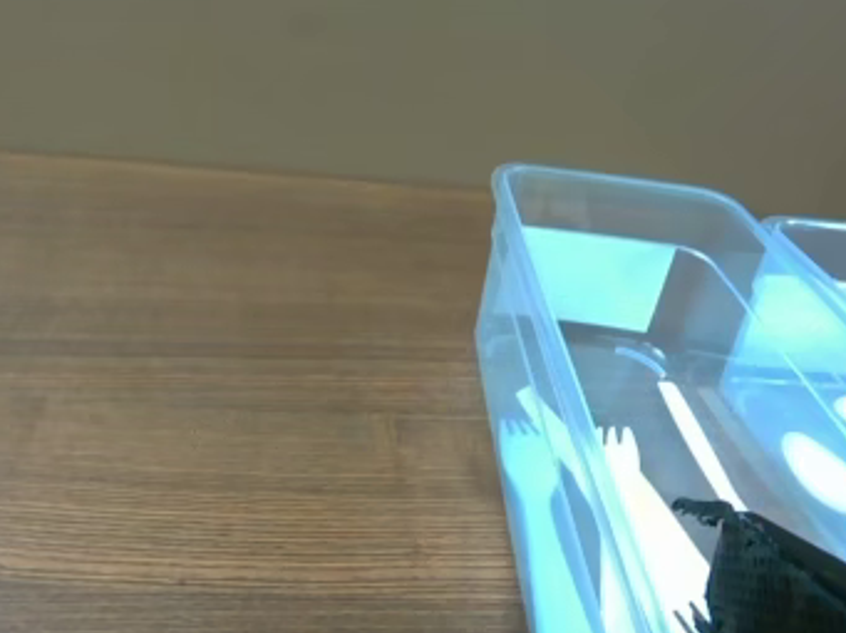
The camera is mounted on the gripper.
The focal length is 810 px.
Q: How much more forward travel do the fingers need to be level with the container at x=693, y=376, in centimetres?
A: The along-axis distance from the fingertips to the container at x=693, y=376 works out to 30.2 cm.
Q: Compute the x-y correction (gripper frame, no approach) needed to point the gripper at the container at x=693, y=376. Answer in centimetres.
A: To line the gripper up with the container at x=693, y=376 in its own frame, it should move 20.1 cm right and 17.8 cm down.
